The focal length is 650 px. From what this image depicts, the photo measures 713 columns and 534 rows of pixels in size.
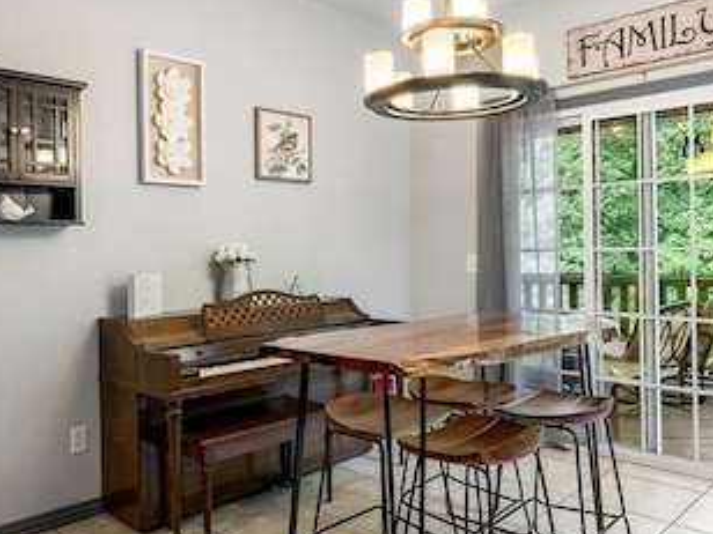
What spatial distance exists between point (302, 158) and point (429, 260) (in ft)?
4.12

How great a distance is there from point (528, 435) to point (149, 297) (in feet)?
6.23

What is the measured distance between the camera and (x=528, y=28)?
161 inches

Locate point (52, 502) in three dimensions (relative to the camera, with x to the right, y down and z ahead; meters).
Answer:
(-1.35, 1.04, 2.93)

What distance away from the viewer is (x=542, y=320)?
2499 millimetres

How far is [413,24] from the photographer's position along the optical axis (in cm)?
227

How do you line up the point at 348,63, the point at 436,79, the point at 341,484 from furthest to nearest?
the point at 348,63
the point at 341,484
the point at 436,79

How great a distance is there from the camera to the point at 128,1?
315cm

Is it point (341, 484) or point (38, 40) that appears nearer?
point (38, 40)

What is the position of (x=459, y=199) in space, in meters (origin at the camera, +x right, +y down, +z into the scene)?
(0.71, -0.47, 4.46)

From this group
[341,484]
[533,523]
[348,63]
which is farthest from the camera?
[348,63]

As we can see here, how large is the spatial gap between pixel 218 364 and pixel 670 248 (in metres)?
2.46

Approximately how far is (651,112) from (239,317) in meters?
2.49

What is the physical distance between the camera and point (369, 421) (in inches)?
83.8

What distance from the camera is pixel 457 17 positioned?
7.05 ft

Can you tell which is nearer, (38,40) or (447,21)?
(447,21)

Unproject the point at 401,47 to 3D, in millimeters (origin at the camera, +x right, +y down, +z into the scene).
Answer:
(323, -1577, 4623)

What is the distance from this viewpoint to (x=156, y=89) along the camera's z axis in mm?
3244

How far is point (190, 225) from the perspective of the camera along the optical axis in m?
3.42

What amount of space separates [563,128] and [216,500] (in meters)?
2.85

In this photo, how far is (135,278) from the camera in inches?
121

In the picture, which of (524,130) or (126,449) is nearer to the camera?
(126,449)

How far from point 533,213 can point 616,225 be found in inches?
18.5
